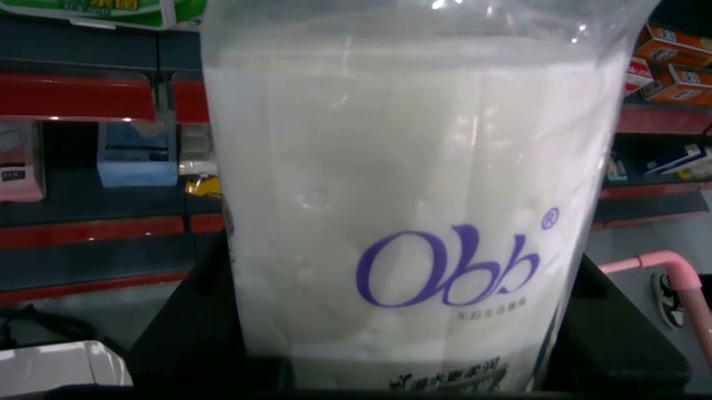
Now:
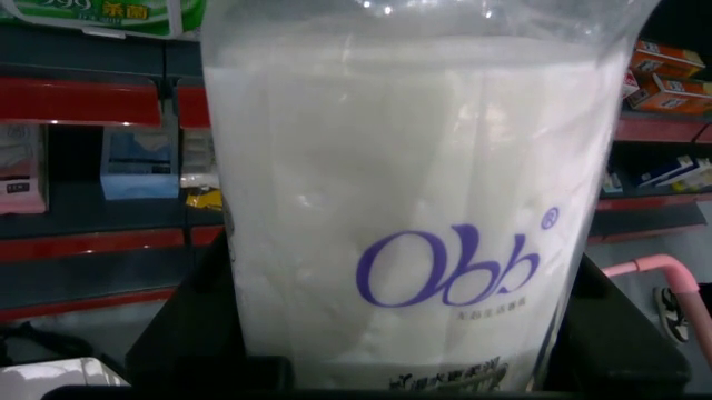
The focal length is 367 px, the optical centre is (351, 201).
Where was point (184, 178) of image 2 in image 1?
[182, 165]
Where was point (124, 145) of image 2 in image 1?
[120, 130]
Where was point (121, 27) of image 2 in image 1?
[111, 18]
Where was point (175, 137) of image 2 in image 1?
[172, 126]
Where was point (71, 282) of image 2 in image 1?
[72, 266]
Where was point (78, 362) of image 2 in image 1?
[81, 345]
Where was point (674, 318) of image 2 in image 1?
[671, 303]
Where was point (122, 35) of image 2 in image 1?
[113, 25]
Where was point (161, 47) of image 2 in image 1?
[154, 38]
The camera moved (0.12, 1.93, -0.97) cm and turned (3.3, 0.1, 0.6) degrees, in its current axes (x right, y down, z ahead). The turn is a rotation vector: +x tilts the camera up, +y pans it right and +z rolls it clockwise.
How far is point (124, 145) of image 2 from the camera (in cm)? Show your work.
In image 1: (120, 130)
Lens distortion: small
Corrected for the turn = (120, 130) rotated by (-3.3, -0.1, -0.6) degrees = (121, 154)
Shift in y = 154 − 145 = 9 px, too small to triangulate
Depth ≈ 64.3 cm
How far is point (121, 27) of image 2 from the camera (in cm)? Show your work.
In image 1: (111, 18)
Lens distortion: small
Corrected for the turn = (111, 18) rotated by (-3.3, -0.1, -0.6) degrees = (115, 46)
Shift in y = 46 − 27 = 19 px
Pixels from centre = 46 − 201 = -155 px
Depth = (focal length × move down − pixels from centre × move ahead) ÷ shift = (367 × 1.93 − (-155) × (-0.97)) ÷ 19 = (708.31 − 150.35) ÷ 19 = 557.96 ÷ 19 = 29.4 cm
